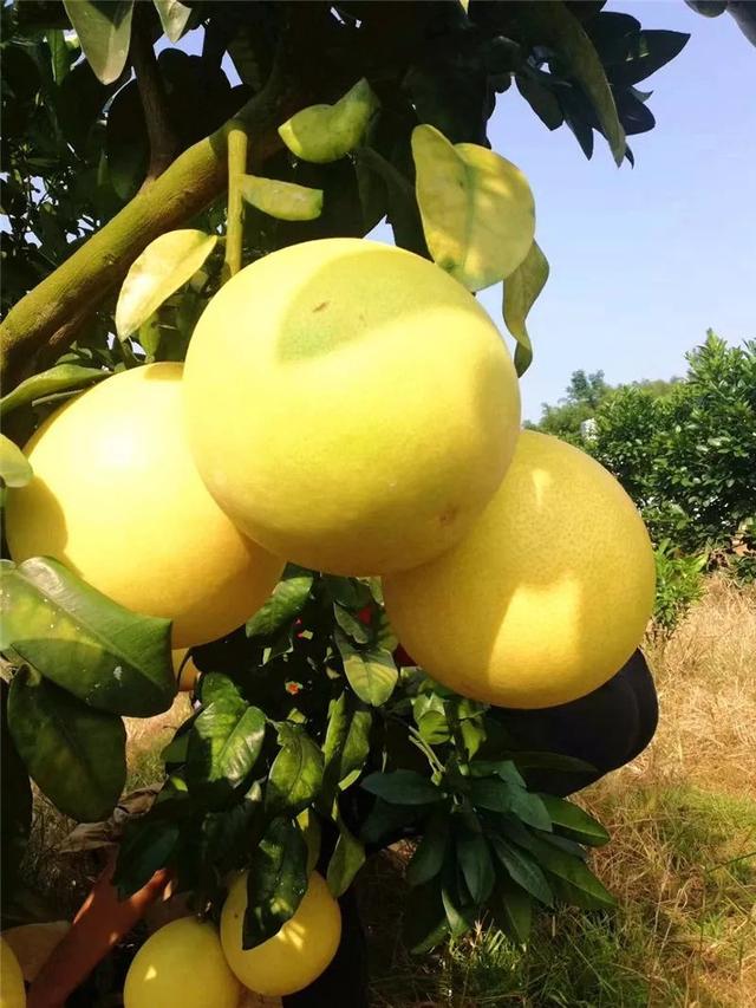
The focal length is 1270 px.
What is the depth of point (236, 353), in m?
0.569
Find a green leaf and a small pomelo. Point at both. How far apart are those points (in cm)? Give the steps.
Green leaf: at (471, 208), depth ~ 62.4 cm
Small pomelo: at (350, 404), depth ~ 55.4 cm
Difference in the image plane ~ 11.7 cm
Depth difference = 62.4 - 55.4 = 7.0 cm
Distance = sqrt(difference in the image plane**2 + depth difference**2) = sqrt(11.7**2 + 7.0**2) = 13.6 cm
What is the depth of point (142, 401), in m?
0.629
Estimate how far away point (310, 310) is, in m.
0.566
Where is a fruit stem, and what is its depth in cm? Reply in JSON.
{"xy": [235, 200], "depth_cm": 64.0}
